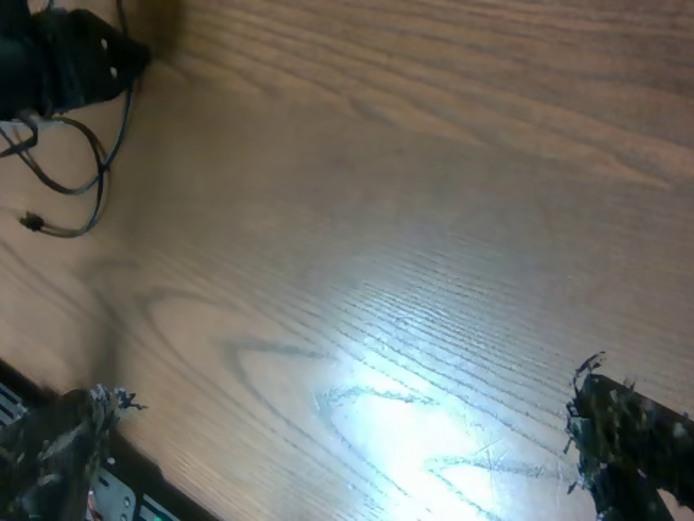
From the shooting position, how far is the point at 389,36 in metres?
0.330

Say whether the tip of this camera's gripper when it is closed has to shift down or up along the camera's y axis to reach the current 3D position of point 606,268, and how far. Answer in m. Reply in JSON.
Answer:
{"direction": "up", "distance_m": 0.030}

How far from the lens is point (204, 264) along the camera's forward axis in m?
0.416

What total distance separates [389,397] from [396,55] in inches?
9.70

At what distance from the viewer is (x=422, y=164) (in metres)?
0.328

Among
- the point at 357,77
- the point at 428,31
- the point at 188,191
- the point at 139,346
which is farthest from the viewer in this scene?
the point at 139,346

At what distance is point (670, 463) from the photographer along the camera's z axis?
2.77 inches

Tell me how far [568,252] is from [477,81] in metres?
0.124

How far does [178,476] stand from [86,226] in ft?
0.894

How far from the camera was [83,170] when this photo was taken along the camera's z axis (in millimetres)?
475

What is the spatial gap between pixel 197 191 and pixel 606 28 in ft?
1.063

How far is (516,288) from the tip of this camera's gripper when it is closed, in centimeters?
24.3

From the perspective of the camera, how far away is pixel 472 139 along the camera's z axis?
313 millimetres

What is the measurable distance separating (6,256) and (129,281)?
0.706 feet

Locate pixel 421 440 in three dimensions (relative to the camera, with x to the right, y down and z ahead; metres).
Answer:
(0.054, 0.131, 0.344)

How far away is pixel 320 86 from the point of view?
355mm

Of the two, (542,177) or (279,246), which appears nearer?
(542,177)

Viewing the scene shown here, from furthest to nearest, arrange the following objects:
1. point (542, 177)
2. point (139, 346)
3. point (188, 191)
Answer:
point (139, 346)
point (188, 191)
point (542, 177)

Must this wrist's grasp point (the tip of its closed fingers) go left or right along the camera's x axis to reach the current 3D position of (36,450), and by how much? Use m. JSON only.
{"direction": "left", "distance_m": 0.045}

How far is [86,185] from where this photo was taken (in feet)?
1.556

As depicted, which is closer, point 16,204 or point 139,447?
point 139,447

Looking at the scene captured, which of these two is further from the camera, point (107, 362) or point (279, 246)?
point (107, 362)

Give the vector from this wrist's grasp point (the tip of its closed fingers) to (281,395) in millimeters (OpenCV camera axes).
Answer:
(-51, 79, 298)

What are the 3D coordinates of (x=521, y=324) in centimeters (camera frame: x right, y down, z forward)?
(11.3, 4.2, 30.9)

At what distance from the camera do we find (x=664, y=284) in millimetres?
276

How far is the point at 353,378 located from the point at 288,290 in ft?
0.285

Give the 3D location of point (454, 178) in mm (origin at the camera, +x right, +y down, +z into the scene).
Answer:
(72, -55, 320)
